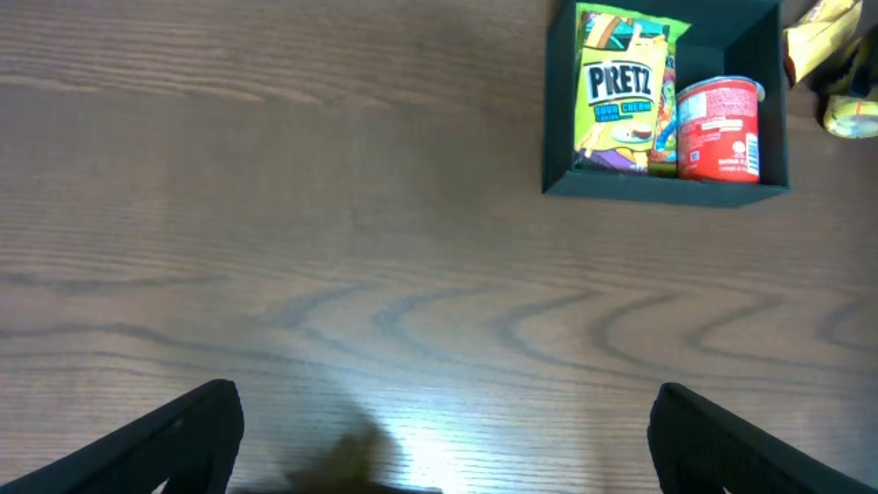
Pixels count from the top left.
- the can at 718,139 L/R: Right.
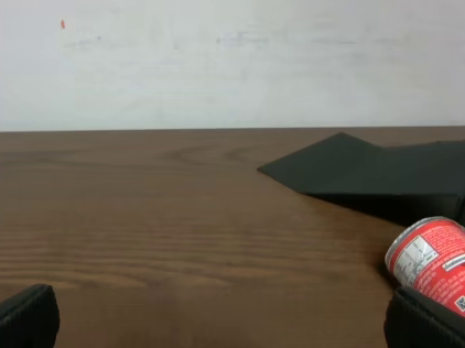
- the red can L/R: Right.
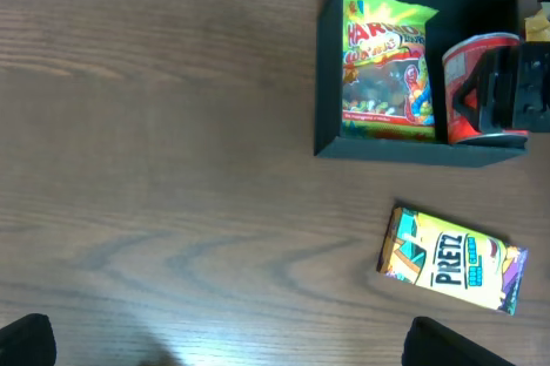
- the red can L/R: Right.
